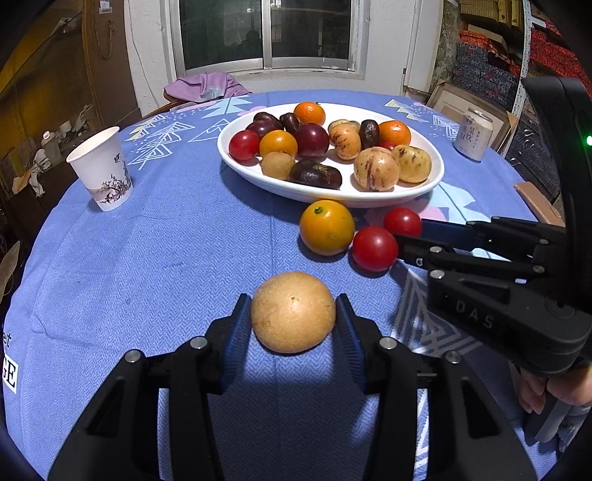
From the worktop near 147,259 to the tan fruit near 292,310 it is 5.2 inches.
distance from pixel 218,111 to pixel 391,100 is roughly 17.3 inches
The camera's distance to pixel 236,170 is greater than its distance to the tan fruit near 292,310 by 2.7 inches.
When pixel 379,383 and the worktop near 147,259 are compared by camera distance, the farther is the worktop near 147,259.
